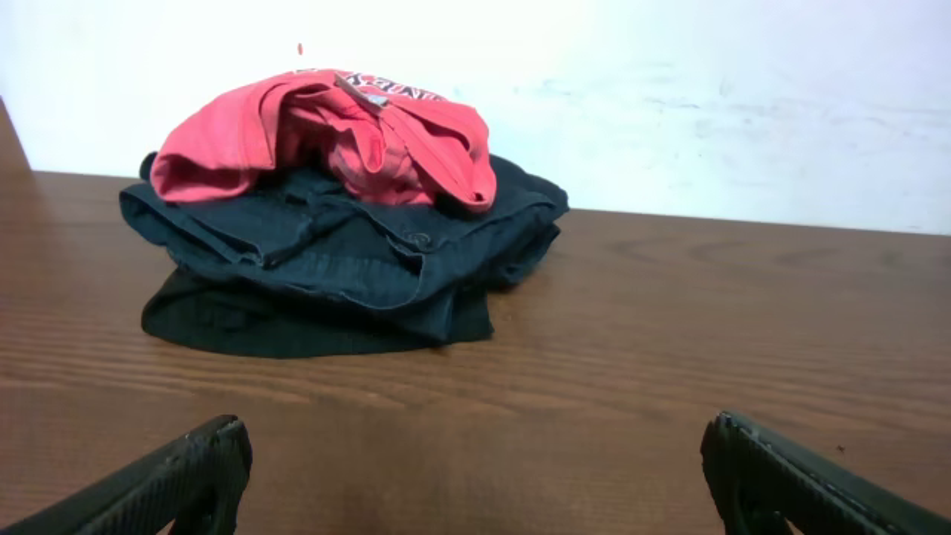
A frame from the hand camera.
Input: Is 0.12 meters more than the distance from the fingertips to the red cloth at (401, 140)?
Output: no
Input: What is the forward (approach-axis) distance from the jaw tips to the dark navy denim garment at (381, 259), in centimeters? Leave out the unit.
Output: 21.1
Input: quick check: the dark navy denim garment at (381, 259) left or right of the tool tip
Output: left
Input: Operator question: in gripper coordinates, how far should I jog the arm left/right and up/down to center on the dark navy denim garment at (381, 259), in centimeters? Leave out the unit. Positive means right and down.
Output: (-6.3, 6.0)
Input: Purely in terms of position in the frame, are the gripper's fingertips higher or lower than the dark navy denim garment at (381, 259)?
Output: lower
